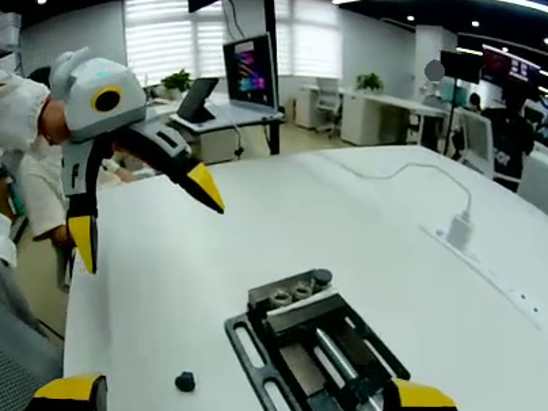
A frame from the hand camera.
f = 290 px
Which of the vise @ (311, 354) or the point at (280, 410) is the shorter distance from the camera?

point at (280, 410)

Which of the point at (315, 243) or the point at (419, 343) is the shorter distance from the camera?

point at (419, 343)

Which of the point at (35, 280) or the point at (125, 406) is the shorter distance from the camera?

point at (125, 406)

